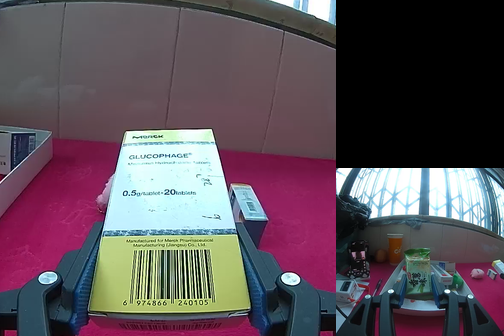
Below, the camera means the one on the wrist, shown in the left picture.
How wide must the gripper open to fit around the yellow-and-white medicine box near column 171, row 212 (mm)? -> 54mm or so.
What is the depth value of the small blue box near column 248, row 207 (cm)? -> Roughly 24.8cm from the viewpoint.
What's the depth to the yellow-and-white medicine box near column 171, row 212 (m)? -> Close to 0.110m.
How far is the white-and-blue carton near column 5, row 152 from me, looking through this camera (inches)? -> The camera is 10.1in from the white-and-blue carton near column 5, row 152.
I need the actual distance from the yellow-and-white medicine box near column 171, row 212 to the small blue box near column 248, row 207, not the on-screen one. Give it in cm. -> About 16.0cm.
